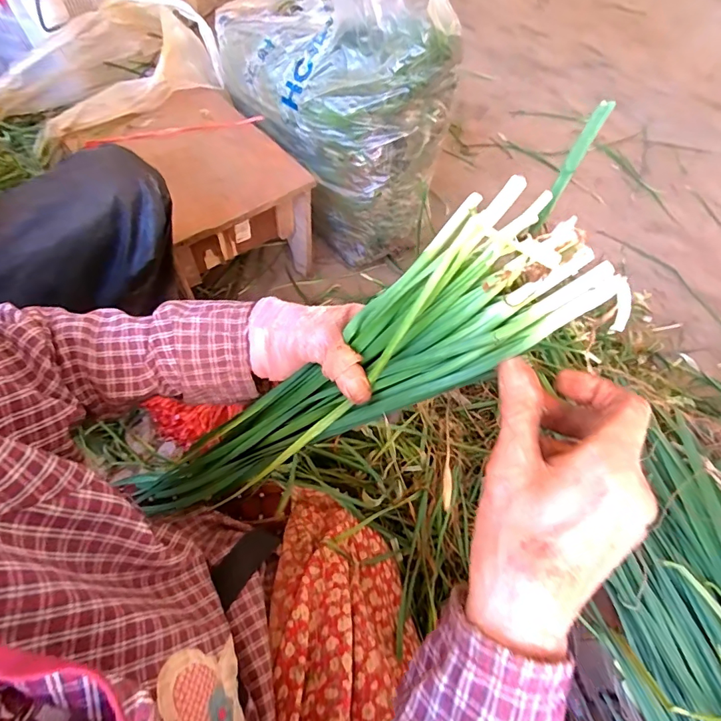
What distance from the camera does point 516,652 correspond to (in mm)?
174

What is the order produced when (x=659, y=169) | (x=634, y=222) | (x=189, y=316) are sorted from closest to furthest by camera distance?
(x=189, y=316), (x=634, y=222), (x=659, y=169)

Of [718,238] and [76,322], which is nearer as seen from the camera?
[76,322]

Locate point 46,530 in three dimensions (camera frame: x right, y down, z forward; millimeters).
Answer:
(-163, 88, 225)

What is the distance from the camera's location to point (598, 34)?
187.4 cm

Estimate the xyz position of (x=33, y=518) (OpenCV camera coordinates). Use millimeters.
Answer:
(-165, 80, 219)

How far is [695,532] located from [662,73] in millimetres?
2126

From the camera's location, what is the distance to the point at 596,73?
5.614 ft

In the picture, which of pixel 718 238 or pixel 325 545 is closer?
pixel 325 545

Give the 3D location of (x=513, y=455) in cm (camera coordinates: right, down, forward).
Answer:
(7.4, 4.6, 20.8)

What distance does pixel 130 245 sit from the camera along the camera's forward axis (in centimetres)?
55.5

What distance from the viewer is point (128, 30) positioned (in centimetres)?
102.6

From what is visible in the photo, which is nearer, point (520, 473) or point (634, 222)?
point (520, 473)

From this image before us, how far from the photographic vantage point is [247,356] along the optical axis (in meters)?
0.346

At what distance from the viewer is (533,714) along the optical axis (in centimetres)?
17.5

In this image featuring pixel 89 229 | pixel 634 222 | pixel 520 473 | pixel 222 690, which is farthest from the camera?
pixel 634 222

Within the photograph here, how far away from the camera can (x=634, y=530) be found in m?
0.196

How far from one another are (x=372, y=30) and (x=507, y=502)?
2.606ft

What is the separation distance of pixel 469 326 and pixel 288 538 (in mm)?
323

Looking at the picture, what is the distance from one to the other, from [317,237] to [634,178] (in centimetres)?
102.2

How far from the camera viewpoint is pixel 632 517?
193 millimetres

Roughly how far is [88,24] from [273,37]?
47.9 cm

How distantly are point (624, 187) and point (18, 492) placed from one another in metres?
1.578
